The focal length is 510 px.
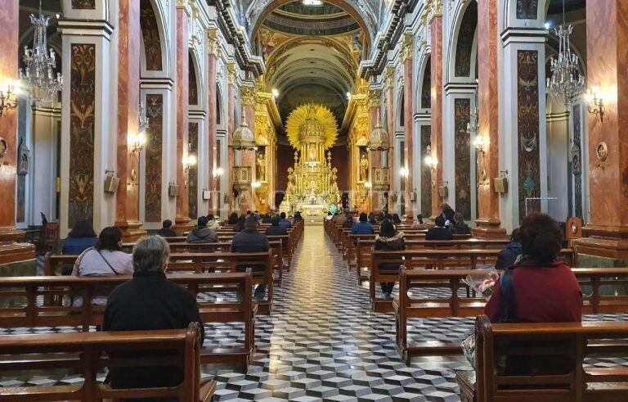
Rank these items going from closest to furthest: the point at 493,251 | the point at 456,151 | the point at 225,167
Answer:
the point at 493,251
the point at 456,151
the point at 225,167

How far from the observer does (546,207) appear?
9.11m

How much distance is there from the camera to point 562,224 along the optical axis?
42.1ft

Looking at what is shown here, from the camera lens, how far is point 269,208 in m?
33.8

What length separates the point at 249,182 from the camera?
2178cm

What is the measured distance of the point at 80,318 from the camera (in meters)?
4.50

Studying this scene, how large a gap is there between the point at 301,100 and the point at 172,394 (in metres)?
44.5

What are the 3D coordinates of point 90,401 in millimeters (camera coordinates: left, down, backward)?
(1026, 919, -2359)

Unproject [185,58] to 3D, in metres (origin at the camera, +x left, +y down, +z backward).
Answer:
(3.30, -3.64, -13.16)

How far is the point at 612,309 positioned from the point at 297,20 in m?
29.7

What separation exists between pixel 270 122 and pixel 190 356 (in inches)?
1323

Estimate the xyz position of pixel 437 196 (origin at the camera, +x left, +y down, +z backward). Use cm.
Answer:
(-328, -13, -1369)

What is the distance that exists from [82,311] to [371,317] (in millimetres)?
3287

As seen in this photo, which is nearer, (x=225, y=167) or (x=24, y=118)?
(x=24, y=118)

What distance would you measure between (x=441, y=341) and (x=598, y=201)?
3240 millimetres

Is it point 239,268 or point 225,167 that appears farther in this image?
point 225,167

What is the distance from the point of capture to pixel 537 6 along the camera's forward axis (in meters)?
9.28

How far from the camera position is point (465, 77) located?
13.0 metres

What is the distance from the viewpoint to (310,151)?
39125 mm

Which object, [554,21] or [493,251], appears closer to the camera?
[493,251]

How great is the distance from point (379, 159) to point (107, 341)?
22.9 metres

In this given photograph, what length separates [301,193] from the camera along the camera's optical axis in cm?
3709

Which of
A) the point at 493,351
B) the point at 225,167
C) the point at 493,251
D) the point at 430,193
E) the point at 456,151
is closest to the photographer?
the point at 493,351
